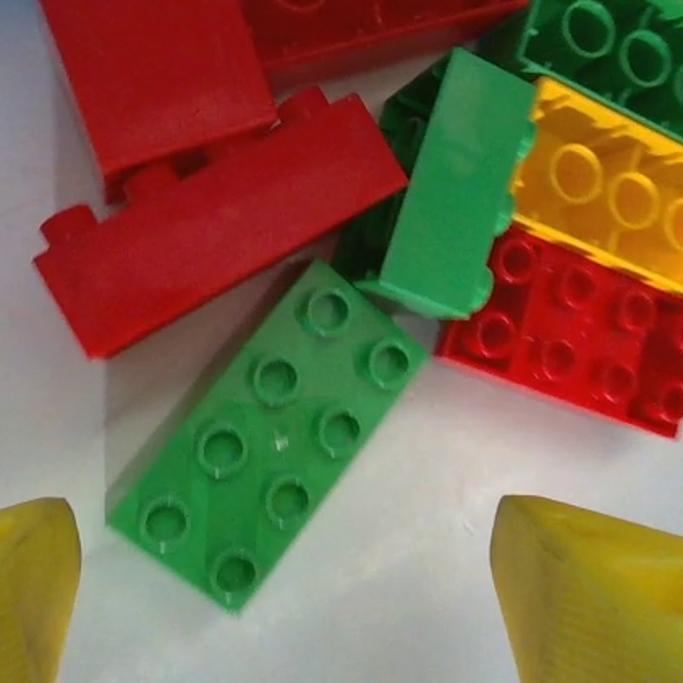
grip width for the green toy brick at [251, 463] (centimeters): 3.1
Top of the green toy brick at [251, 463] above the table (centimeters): 2.3
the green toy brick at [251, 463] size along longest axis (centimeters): 6.1
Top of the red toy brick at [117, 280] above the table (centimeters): 3.2
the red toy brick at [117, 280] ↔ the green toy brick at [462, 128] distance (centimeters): 6.9
